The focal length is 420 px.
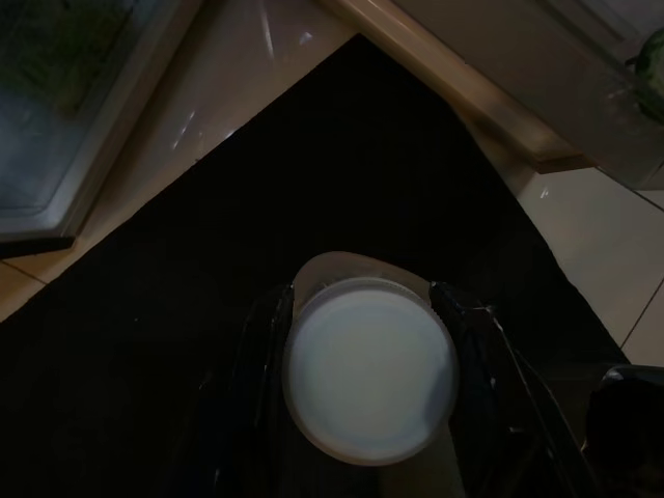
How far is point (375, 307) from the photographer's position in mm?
85

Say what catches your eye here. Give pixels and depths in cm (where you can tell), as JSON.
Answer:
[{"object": "black mat", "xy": [208, 279]}, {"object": "round white container", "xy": [369, 375], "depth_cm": 8.3}]

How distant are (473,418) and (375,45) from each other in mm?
571

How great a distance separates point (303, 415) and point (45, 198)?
538 mm

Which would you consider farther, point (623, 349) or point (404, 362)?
point (623, 349)

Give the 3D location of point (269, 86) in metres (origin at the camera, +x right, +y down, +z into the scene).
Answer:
(-0.087, -0.220, 0.558)

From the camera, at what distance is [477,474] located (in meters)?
0.073

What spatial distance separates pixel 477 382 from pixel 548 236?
0.621m

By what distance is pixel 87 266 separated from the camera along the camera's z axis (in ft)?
1.720

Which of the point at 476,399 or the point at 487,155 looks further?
the point at 487,155

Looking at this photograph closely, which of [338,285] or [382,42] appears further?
[382,42]

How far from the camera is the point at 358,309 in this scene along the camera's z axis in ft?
0.278

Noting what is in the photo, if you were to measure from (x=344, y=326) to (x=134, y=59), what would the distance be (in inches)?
20.48

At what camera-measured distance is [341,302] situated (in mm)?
85

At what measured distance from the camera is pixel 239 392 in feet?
0.229

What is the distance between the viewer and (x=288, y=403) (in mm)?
82

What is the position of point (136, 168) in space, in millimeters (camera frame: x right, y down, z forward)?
(-262, -108, 546)

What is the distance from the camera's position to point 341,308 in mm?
85
